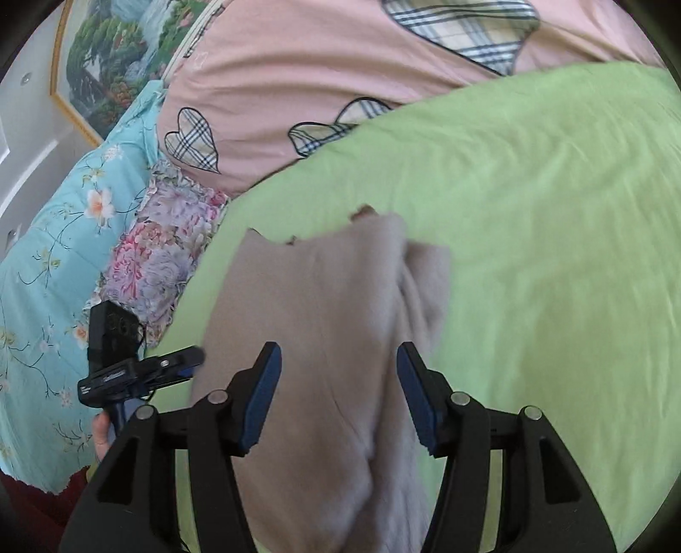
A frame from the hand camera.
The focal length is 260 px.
the floral pillow located at (161, 255) range from camera:
52 cm
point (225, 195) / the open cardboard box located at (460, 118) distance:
not in the image
distance camera to the green sheet located at (531, 234):
17 cm
depth reading for point (449, 139):
27 cm
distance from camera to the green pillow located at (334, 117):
green pillow not found
